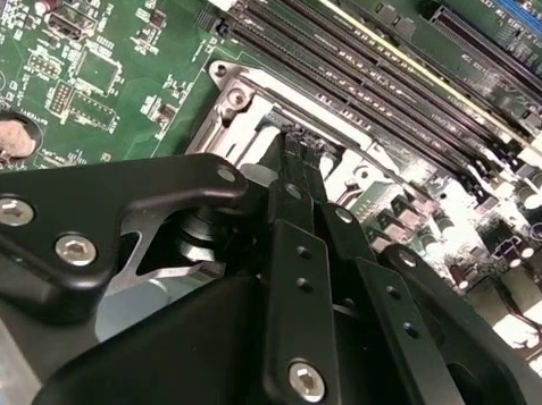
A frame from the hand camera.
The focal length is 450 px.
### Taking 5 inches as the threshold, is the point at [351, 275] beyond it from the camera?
Nope.

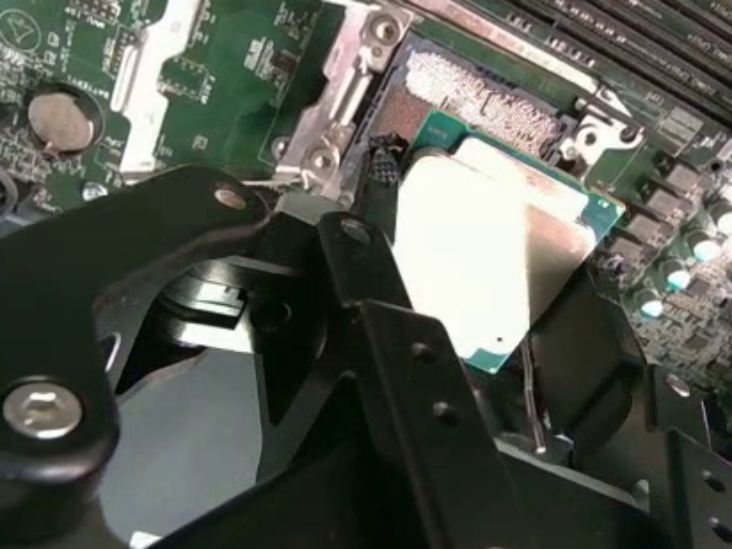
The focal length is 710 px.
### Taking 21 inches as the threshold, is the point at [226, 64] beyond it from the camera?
Nope.

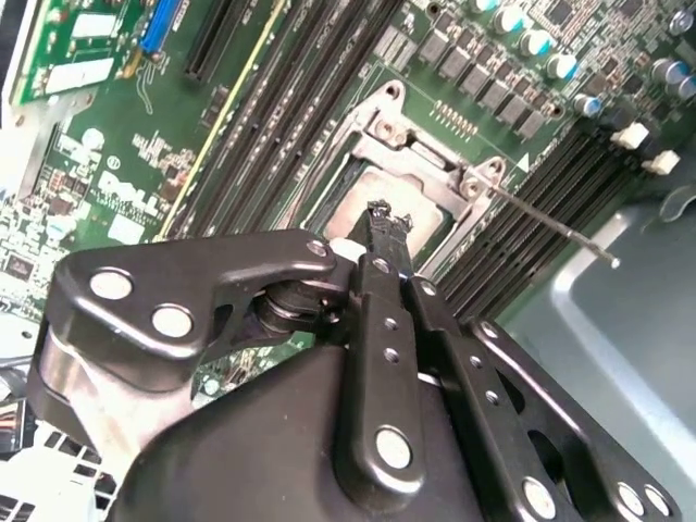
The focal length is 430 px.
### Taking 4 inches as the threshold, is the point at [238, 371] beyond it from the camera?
Yep.

